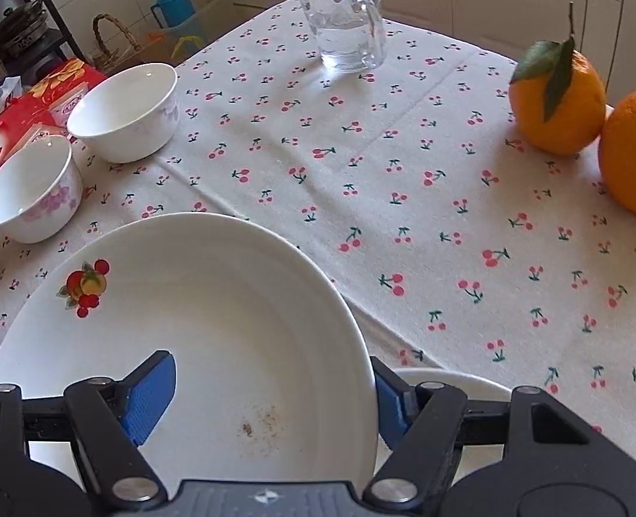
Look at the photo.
Input: Which is at less depth: the surface at (8, 59) or the surface at (509, 413)?
Output: the surface at (509, 413)
Input: Could you tell me how far apart the surface at (185, 156) and the surface at (109, 283) really are?
Output: 0.226 metres
Input: how far away is the surface at (360, 119) from the camera in this shot
Output: 0.355 metres
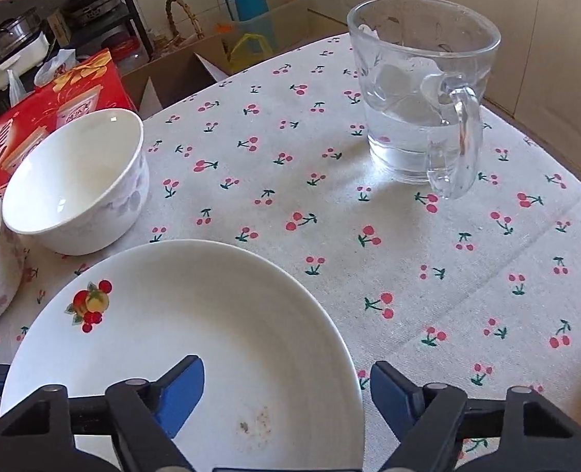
Input: Which is at less depth: the red box at (16, 128) or the surface at (6, 12)?
Output: the red box at (16, 128)
Input: Could you tell me how far apart the surface at (19, 468) and the red box at (16, 128) really are?
Output: 0.596 metres
Input: how far away is the surface at (576, 161) from the camera in this shot
Output: 0.797 metres
